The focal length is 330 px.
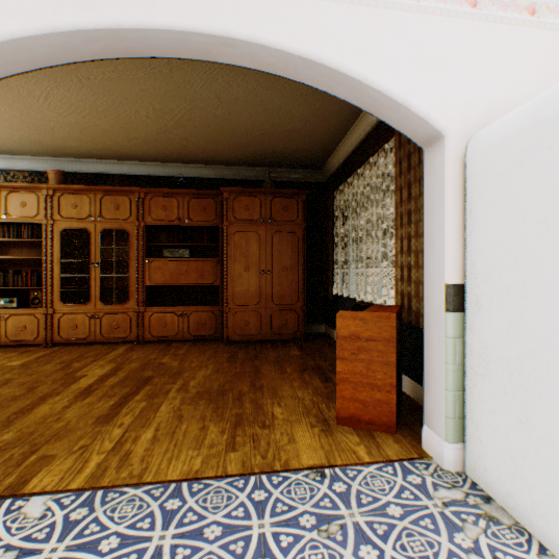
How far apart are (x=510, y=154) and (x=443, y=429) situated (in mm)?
1593

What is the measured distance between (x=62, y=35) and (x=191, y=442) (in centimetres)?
253

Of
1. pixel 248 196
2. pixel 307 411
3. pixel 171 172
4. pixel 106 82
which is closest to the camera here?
pixel 307 411

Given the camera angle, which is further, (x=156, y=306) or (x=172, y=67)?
(x=156, y=306)

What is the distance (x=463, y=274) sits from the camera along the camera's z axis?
1949mm

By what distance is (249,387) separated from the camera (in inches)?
137

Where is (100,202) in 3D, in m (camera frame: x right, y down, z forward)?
(-2.91, -1.27, 5.61)

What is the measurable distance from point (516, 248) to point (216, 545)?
1924 millimetres

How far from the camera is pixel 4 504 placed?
182cm

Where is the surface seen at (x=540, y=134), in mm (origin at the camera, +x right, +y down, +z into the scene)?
(1152, -638, 1386)

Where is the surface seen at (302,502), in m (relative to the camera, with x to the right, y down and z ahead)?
(0.12, 1.15, 1.75)

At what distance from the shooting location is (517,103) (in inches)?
77.2

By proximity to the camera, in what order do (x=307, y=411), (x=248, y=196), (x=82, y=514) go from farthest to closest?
(x=248, y=196)
(x=307, y=411)
(x=82, y=514)

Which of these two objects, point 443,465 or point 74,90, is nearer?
point 443,465

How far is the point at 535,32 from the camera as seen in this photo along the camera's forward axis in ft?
6.44

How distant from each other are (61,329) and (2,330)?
848 mm

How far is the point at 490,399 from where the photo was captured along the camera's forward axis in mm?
1716

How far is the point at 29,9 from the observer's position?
5.58 feet

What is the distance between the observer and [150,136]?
503 centimetres

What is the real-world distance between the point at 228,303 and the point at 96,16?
4231 millimetres

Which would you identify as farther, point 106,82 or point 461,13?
point 106,82

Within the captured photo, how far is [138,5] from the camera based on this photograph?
1.75 metres

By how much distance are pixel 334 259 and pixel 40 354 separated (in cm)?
489
